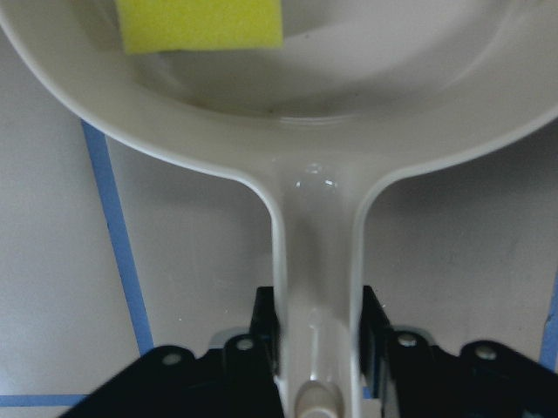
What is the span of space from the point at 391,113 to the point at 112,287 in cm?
17.6

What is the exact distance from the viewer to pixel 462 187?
0.665 ft

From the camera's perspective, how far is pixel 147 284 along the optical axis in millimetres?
229

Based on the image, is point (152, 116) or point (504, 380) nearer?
point (504, 380)

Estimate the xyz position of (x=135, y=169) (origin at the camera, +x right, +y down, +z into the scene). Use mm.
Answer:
(-75, -19, 204)

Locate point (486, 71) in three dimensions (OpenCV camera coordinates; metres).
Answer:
(0.081, -0.055, 0.165)

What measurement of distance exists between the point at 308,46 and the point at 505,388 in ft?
0.47

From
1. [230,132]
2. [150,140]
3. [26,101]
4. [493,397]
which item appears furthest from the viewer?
[26,101]

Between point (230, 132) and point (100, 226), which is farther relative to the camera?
point (100, 226)

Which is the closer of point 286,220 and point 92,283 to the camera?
point 286,220

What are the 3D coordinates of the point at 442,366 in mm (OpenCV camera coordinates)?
(39, 40, 102)

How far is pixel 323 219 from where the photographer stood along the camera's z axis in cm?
14.8

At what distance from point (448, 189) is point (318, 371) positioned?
0.11m

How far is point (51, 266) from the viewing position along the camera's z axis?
0.23m

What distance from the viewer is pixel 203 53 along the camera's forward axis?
176 mm

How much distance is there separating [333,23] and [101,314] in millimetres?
200

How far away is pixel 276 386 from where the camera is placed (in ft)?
0.30

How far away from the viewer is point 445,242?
0.21m

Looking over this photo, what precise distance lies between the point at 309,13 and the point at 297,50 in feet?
0.05

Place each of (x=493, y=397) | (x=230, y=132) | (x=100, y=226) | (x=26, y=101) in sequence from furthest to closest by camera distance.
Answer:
(x=100, y=226) > (x=26, y=101) > (x=230, y=132) > (x=493, y=397)

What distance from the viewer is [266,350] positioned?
10.4 cm

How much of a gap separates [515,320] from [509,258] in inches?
1.61

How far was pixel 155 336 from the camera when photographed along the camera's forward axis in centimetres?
24.2
